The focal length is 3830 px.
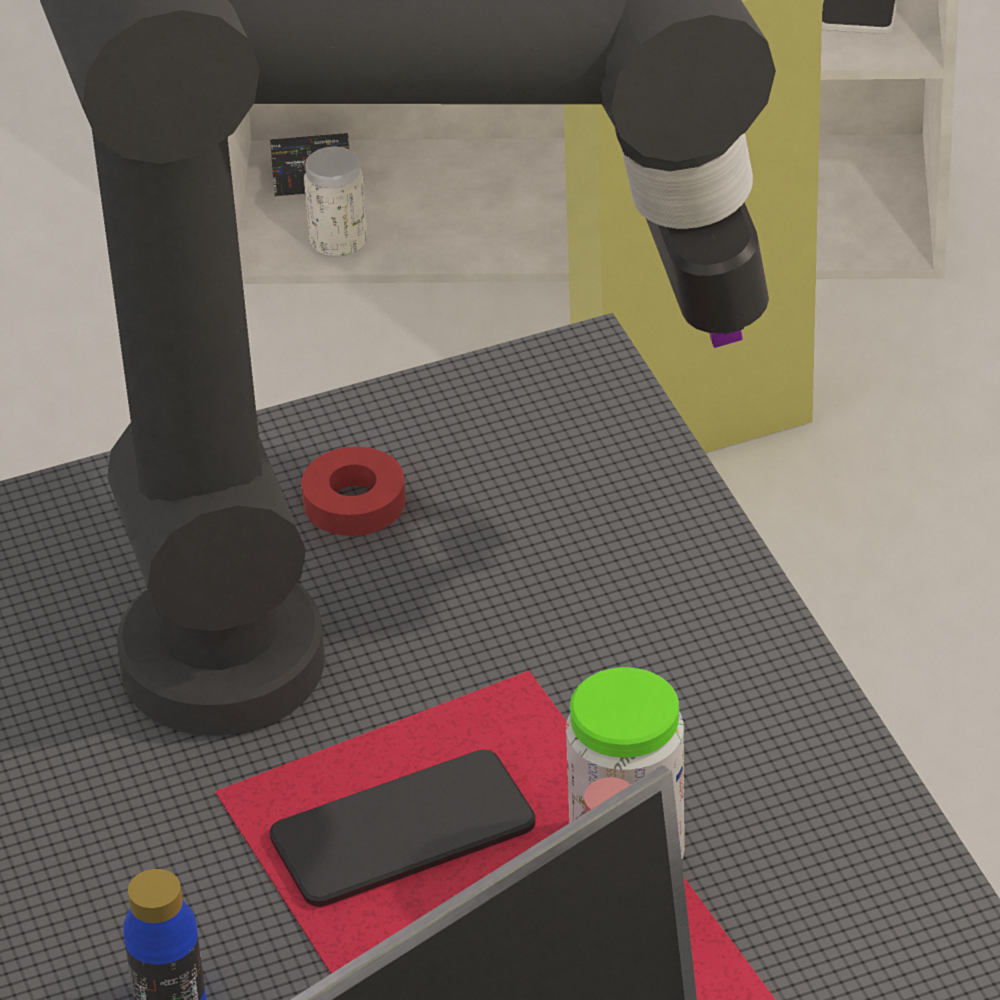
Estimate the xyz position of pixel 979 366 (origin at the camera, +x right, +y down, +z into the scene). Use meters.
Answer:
(0.498, -0.139, 3.975)

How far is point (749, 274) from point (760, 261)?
15mm

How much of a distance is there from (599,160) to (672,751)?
1.434 meters

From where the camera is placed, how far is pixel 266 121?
427.8 cm

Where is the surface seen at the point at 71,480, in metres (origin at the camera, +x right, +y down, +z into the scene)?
(-0.291, -0.013, 2.602)

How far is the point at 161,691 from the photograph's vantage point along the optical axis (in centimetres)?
239.9

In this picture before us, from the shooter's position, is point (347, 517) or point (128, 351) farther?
point (347, 517)

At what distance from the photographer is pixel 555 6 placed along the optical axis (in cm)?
217.2

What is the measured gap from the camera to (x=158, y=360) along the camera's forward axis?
2.243 m

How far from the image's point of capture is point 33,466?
3.912 metres

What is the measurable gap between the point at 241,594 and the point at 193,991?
262 mm

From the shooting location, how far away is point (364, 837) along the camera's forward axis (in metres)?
2.331

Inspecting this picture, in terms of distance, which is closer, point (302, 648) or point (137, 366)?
point (137, 366)

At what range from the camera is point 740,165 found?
2.280m

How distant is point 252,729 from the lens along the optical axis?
2.411 m

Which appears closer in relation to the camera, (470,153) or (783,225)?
(783,225)

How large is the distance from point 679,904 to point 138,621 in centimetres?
48.9

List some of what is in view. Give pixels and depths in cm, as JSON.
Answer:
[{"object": "bottle", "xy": [162, 940], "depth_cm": 218.4}]
